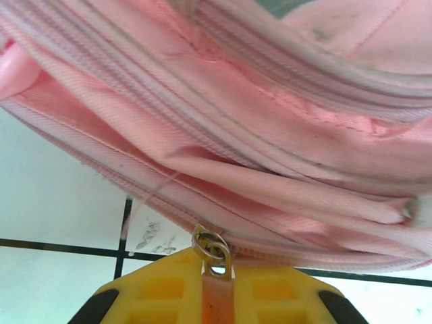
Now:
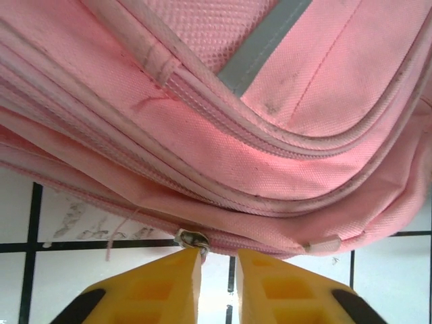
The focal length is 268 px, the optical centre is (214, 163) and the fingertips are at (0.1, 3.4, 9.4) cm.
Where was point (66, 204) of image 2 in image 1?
[146, 223]
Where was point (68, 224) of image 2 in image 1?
[146, 239]
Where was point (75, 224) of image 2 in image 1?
[151, 239]
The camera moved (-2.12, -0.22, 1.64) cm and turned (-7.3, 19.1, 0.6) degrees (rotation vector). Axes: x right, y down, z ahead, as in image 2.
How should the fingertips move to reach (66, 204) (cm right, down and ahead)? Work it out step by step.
Same point in image 1: (146, 223)
Lens distortion: small
Corrected for the turn = (146, 223) rotated by (7.3, -19.1, -0.6) degrees = (41, 195)
Shift in x = 41 - 66 = -25 px
Pixels from centre = 41 - 214 = -173 px
Depth = (focal length · move right - pixels from centre · move ahead) / shift = (268 · (-2.12) - (-173) · 1.64) / (-25) = (-568.16 - (-283.72)) / (-25) = -284.44 / (-25) = 11.4 cm
Right of the camera = (x - centre x) · depth / focal length = (66 - 214) · 11.4 / 268 = -6.3 cm
Down from the camera = (y - centre y) · depth / focal length = (204 - 163) · 11.4 / 268 = 1.7 cm
Offset = (right, down, depth) - fingertips = (-6.3, 1.7, 11.4) - (0.1, 3.4, 9.4) = (-6.4, -1.7, 2.0) cm
Between the fingers? no
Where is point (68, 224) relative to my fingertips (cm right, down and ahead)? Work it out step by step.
Same point in image 1: (146, 239)
Lens distortion: small, but the point shifts too little to triangulate reliably
Estimated depth ≈ 12.2 cm
Right of the camera = (x - centre x) · depth / focal length = (68 - 214) · 12.2 / 268 = -6.6 cm
Down from the camera = (y - centre y) · depth / focal length = (224 - 163) · 12.2 / 268 = 2.8 cm
Offset = (right, down, depth) - fingertips = (-6.6, 2.8, 12.2) - (0.1, 3.4, 9.4) = (-6.7, -0.6, 2.8) cm
Between the fingers? no
